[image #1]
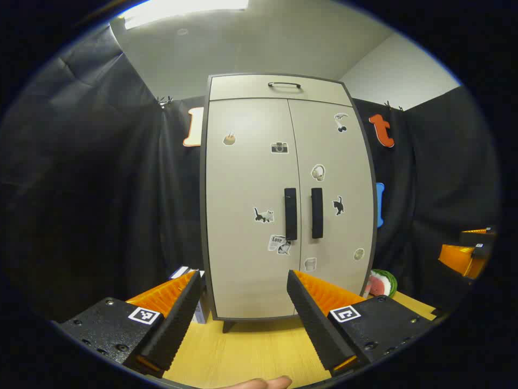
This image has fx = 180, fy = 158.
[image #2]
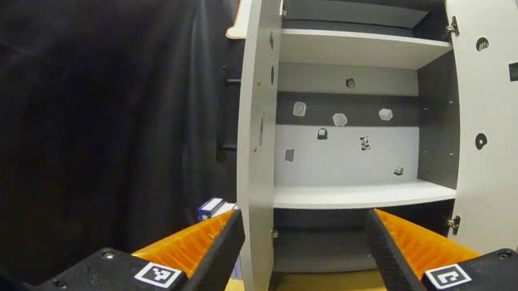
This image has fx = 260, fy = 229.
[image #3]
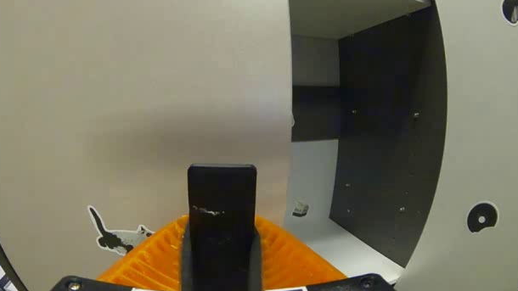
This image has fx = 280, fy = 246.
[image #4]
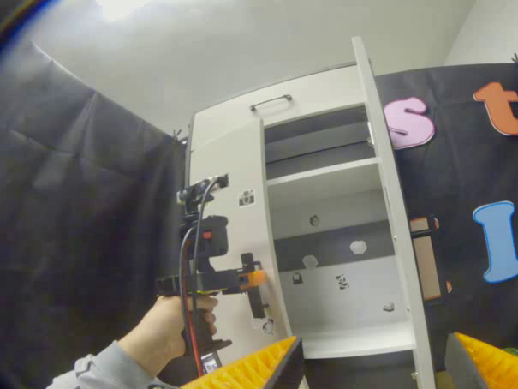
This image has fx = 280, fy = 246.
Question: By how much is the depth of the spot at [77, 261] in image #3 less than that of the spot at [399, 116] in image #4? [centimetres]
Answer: 68.6 centimetres

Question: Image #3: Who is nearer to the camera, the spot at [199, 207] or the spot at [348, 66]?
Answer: The spot at [199, 207]

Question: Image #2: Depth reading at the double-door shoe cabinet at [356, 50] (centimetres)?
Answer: Approx. 60.9 centimetres

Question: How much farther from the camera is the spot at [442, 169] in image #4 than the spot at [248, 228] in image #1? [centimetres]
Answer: 29.1 centimetres

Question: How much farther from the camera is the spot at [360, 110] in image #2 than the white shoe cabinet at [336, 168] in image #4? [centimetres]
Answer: 20.2 centimetres

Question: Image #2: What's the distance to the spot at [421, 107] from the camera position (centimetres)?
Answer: Approx. 72.2 centimetres

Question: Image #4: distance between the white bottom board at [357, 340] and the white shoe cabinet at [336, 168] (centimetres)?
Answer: Approx. 47.5 centimetres

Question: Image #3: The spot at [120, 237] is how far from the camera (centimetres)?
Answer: Approx. 15.6 centimetres

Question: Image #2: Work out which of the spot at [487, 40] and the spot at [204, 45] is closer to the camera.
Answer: The spot at [487, 40]

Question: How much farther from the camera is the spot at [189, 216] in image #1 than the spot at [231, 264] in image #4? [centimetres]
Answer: 34.1 centimetres

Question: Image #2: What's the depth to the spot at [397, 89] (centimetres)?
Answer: Approx. 75.5 centimetres

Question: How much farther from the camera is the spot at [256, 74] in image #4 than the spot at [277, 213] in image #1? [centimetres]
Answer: 178.3 centimetres

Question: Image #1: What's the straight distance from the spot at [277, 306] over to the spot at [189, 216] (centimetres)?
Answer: Approx. 67.1 centimetres

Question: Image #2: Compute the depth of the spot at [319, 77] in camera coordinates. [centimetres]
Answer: Approx. 79.9 centimetres

